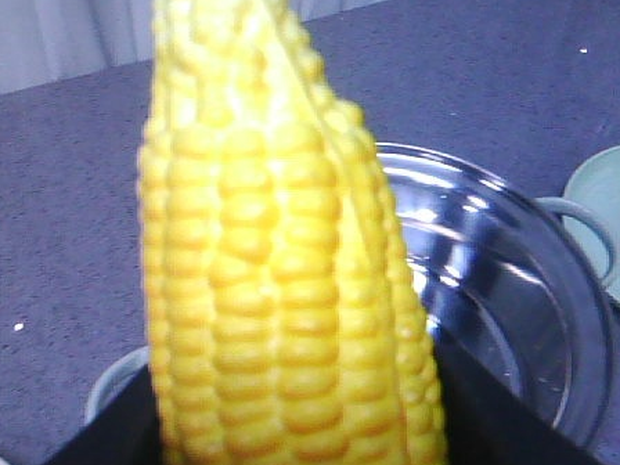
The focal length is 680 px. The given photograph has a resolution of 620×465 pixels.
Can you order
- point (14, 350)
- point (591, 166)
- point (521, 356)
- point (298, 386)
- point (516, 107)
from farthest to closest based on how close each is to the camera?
point (516, 107) → point (591, 166) → point (14, 350) → point (521, 356) → point (298, 386)

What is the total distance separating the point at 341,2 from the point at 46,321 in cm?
48.1

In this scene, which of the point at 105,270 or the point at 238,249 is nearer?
the point at 238,249

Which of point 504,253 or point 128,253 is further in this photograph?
point 128,253

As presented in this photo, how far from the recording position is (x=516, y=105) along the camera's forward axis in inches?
26.24

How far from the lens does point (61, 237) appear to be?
545 mm

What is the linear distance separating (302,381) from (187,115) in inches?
1.44

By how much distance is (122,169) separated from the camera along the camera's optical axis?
1.948ft

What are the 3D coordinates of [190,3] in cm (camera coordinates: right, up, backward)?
(-1.6, 3.0, -8.9)

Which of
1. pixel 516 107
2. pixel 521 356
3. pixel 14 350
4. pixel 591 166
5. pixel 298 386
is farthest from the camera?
pixel 516 107

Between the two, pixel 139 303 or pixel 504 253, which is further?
pixel 139 303

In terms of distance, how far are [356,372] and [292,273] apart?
0.57 inches

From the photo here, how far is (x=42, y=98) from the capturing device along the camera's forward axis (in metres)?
0.650

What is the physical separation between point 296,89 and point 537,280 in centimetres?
32.3

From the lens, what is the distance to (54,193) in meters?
0.574

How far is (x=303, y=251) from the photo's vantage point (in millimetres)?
83

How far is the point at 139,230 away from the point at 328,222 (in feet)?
1.662

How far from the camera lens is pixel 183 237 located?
0.280ft

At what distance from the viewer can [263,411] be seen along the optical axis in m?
0.082

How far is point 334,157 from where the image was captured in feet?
0.286

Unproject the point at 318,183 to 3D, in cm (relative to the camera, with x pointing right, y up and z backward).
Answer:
(0.1, 0.6, -8.5)

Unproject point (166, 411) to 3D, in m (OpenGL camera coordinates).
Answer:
(-0.019, -0.023, -0.089)

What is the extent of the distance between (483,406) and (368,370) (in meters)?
0.017
